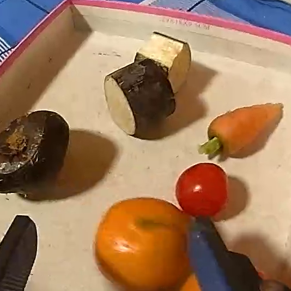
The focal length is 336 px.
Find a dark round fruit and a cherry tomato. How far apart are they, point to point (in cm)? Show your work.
Dark round fruit: pixel (27, 153), depth ≈ 15.5 cm
Cherry tomato: pixel (202, 189), depth ≈ 14.4 cm
Gap in the image plane ≈ 8.2 cm
Depth gap = 15.5 − 14.4 = 1.1 cm
Straight-line distance = √(gap in the image plane² + depth gap²) = √(8.2² + 1.1²) = 8.3 cm
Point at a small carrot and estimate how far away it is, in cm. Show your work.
Position in the image: (245, 123)
Edges: (230, 110), (250, 144)
Apparent span = √((250 − 230)² + (144 − 110)²) = 39 px
True span ≈ 2.1 cm
Distance = focal length × true span ÷ apparent span = 336 × 2.1 ÷ 39 = 18.1 cm
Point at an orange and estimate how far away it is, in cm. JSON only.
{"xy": [141, 253], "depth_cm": 12.0}
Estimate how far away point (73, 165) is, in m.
0.184
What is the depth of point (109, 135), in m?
0.195
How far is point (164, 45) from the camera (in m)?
0.195
